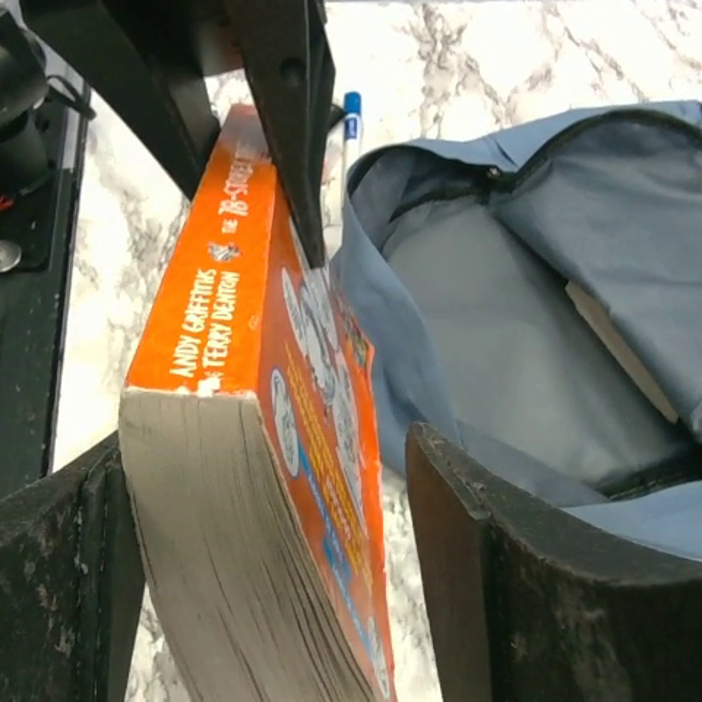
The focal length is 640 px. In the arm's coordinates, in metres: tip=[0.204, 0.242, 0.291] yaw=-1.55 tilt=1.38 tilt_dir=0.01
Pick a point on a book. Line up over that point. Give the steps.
Book: pixel (266, 439)
Going straight down, the gripper lands at: (282, 435)
Error right in the picture ≈ -0.002 m
Error up in the picture ≈ -0.016 m
Picture right, in the arm's axes = (cos(yaw), sin(yaw)) = (cos(-1.55), sin(-1.55)) = (0.021, -1.000)
Picture up, in the arm's axes = (-sin(yaw), cos(yaw)) = (1.000, 0.021)
Move = error right × picture right + error up × picture up = -0.002 × (0.021, -1.000) + (-0.016) × (1.000, 0.021) = (-0.016, 0.002) m
Target = tip + move = (0.204, 0.242) + (-0.016, 0.002) = (0.188, 0.244) m
Distance to move = √((-0.016)² + 0.002²) = 0.016 m
Lined up before the move (within 0.02 m)? 0.016 < 0.02, so yes
